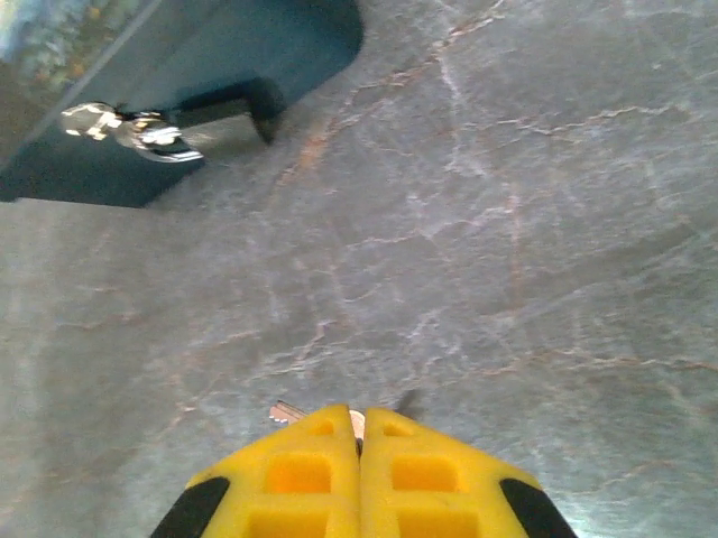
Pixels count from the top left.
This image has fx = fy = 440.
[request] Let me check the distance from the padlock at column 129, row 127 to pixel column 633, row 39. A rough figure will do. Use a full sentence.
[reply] The padlock at column 129, row 127 and pixel column 633, row 39 sit about 17 cm from each other.
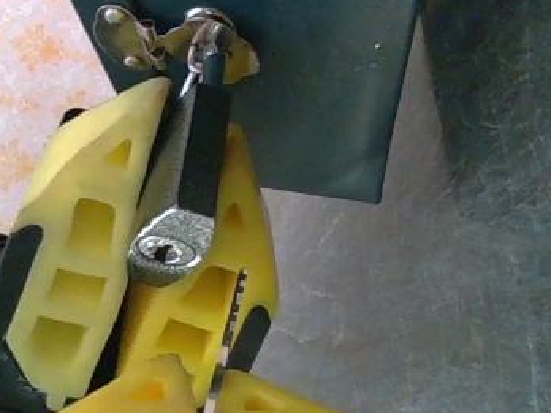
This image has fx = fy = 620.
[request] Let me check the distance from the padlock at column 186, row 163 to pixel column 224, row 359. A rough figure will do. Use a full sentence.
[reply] The padlock at column 186, row 163 and pixel column 224, row 359 sit about 5 cm from each other.
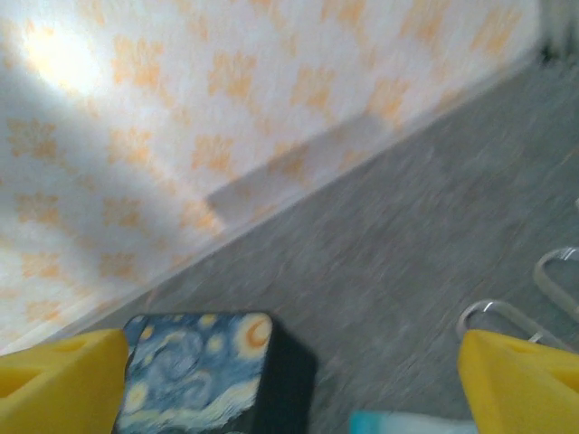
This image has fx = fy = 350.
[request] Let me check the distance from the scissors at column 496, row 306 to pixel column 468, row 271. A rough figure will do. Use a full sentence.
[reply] The scissors at column 496, row 306 and pixel column 468, row 271 sit about 4 cm from each other.
